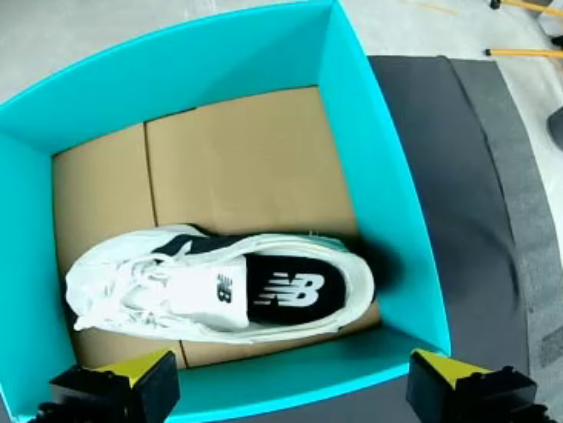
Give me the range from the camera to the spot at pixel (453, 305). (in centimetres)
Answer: 32.2 centimeters
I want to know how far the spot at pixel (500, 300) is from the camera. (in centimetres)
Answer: 32.3 centimeters
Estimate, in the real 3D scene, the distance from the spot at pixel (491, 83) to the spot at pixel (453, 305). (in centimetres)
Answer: 33.1 centimeters
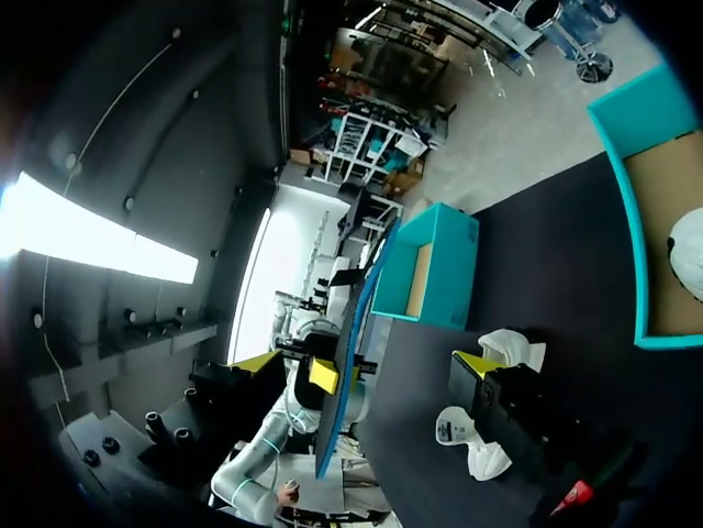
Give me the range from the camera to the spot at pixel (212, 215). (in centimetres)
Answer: 359.0 centimeters
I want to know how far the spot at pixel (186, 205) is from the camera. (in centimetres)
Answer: 260.3 centimeters
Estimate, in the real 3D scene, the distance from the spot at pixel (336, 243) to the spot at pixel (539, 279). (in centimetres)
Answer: 477.8 centimeters
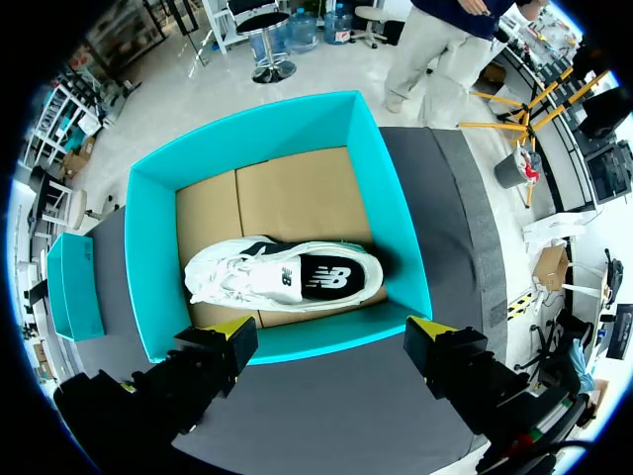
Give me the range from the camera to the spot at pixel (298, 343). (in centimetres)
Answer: 21.1 centimeters
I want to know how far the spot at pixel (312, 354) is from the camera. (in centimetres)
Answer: 18.4 centimeters
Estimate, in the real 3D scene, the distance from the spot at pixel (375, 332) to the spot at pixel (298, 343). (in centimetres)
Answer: 8.6 centimeters
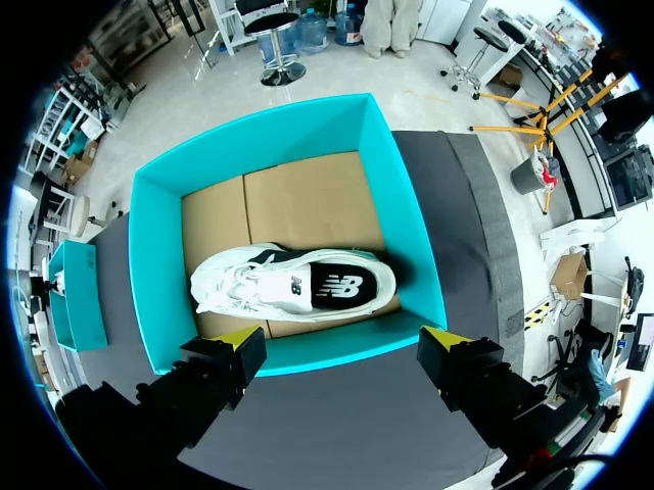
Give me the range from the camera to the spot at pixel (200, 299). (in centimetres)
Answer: 25.6 centimeters
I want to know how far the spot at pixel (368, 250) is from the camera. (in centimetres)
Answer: 33.3 centimeters
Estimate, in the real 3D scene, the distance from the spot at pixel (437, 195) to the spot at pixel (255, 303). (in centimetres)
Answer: 34.3 centimeters
